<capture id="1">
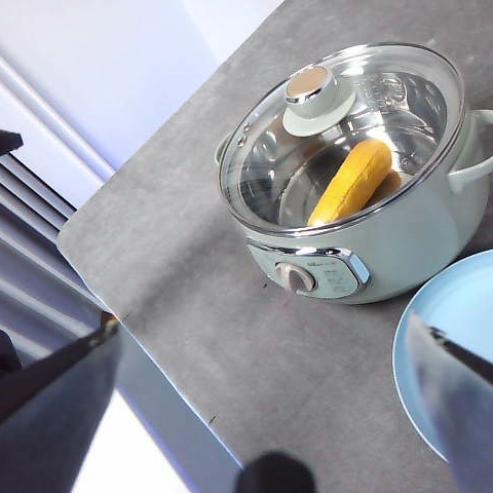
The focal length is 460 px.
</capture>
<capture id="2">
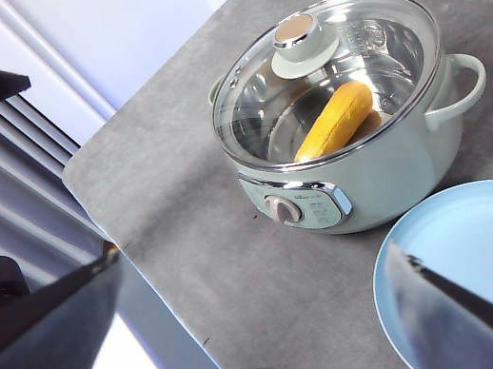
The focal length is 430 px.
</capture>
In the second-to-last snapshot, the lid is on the right.
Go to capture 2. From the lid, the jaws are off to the left as seen in the photo.
